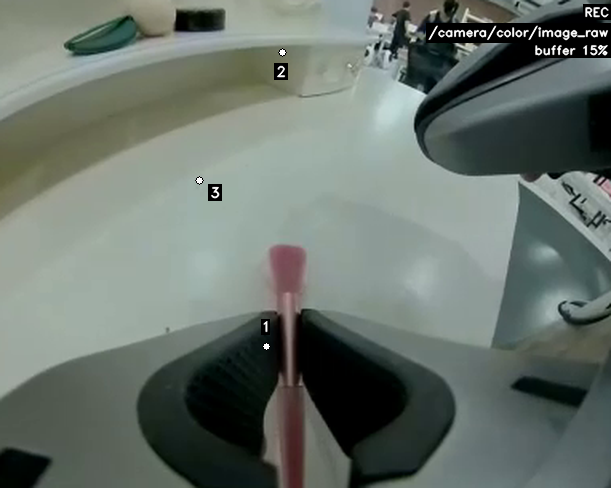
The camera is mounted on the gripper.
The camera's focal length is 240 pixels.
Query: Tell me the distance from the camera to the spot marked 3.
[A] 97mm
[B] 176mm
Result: B
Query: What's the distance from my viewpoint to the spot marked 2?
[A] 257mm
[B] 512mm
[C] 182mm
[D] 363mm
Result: A
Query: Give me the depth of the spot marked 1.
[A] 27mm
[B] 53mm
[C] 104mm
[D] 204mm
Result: C
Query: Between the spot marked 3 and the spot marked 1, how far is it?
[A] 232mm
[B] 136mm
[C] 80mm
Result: B
